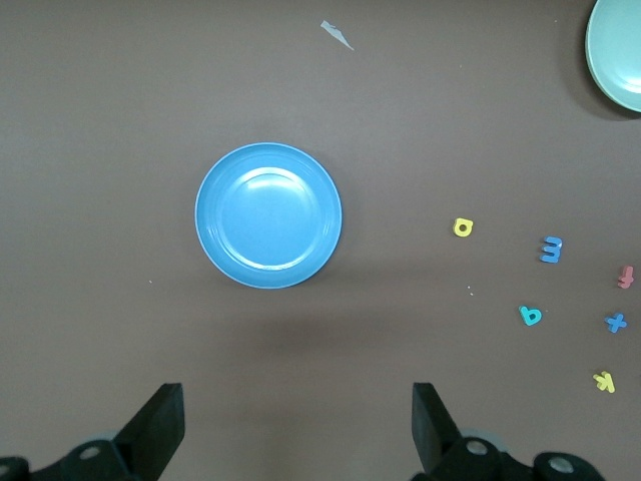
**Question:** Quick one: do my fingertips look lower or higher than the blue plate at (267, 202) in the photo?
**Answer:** lower

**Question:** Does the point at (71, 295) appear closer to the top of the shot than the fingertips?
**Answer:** yes

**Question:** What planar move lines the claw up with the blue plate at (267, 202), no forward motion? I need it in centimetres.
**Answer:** 6.7 centimetres to the left and 8.7 centimetres up

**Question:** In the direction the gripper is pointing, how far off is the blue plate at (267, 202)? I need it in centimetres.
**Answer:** 38.1 centimetres

